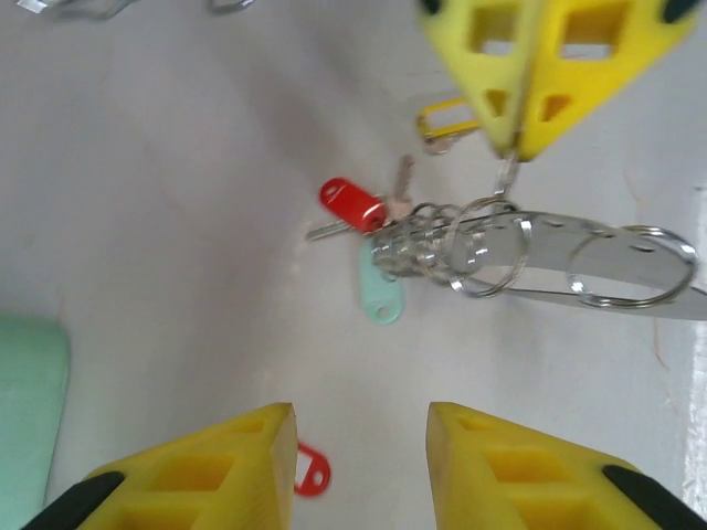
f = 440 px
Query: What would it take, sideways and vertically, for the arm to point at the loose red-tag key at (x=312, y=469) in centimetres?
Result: 2.3 cm left and 11.6 cm down in the tool frame.
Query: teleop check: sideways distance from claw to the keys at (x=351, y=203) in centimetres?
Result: 0.4 cm left.
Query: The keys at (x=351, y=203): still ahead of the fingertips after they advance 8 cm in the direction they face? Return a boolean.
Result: True
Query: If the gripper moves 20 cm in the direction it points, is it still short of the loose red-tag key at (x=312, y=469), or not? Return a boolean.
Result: False
